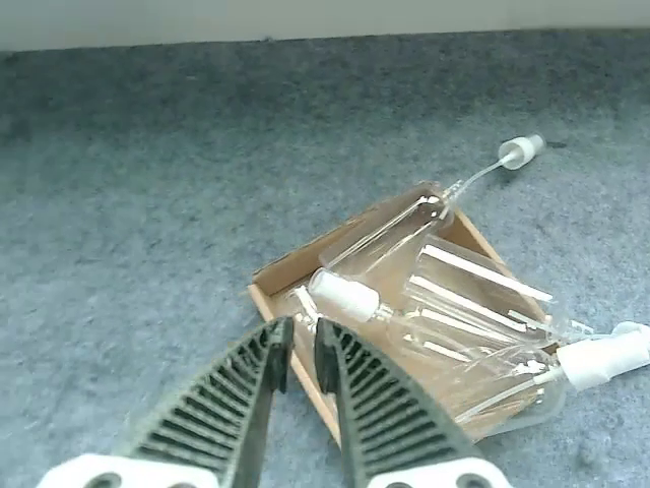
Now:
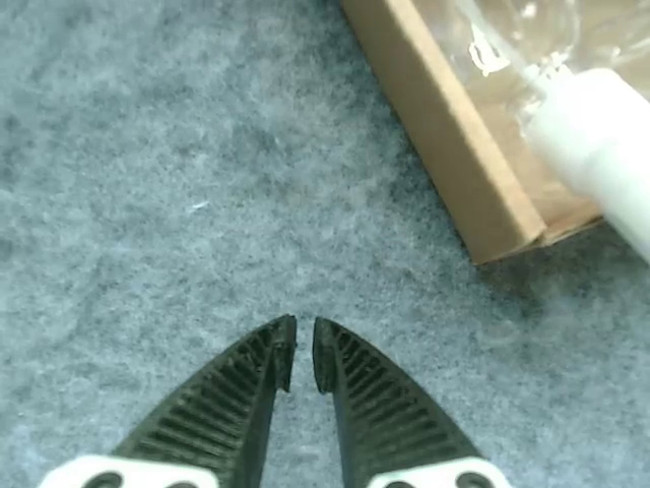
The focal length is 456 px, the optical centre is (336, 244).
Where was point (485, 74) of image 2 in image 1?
hidden
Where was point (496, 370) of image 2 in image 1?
out of view
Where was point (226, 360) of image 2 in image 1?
on the gripper
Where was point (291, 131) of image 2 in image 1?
[274, 434]
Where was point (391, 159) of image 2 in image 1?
[323, 444]
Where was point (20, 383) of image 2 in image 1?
out of view
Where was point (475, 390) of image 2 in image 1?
out of view
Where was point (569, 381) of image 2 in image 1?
out of view
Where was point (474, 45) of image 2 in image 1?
hidden
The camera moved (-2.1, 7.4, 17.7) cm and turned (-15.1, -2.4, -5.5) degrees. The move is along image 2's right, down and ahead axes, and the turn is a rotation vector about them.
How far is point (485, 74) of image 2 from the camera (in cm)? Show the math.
Match in image 1: hidden, so can't triangulate
Estimated depth: about 14.5 cm
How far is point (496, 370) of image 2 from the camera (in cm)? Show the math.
Match in image 1: out of view, so can't triangulate
Estimated depth: about 13.5 cm
